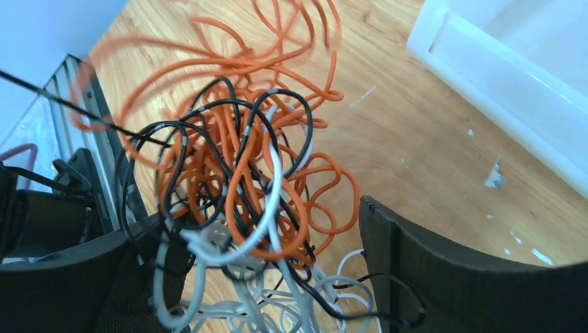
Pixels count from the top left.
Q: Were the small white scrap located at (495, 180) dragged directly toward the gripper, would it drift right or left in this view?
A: left
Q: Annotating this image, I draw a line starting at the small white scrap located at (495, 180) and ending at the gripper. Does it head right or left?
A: left
